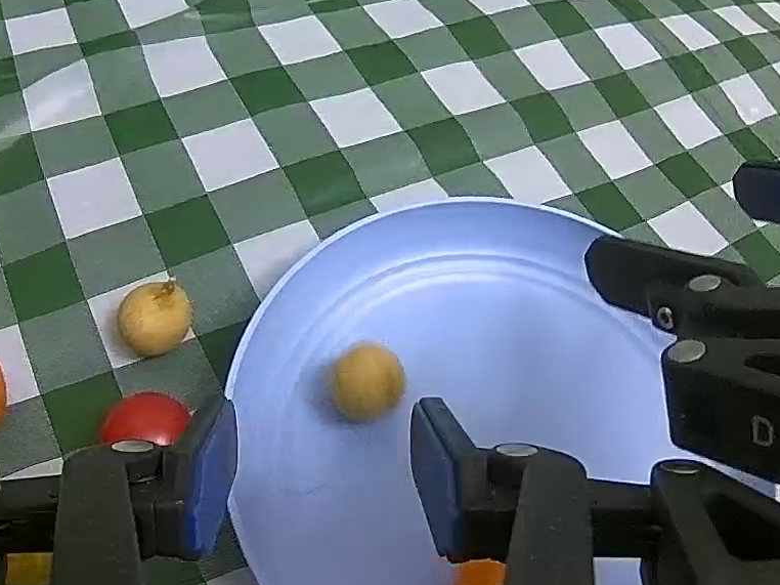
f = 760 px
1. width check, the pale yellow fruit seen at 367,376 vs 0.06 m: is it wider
no
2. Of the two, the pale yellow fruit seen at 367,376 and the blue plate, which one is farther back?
the blue plate
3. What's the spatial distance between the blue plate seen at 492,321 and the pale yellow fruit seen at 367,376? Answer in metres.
around 0.066 m
